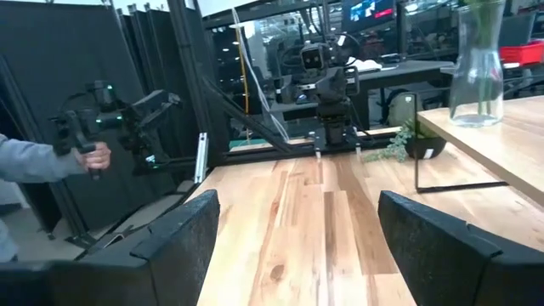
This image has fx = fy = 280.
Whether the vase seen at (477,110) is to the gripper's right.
Yes.
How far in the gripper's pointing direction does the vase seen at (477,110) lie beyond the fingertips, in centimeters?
I'd say 25 cm.
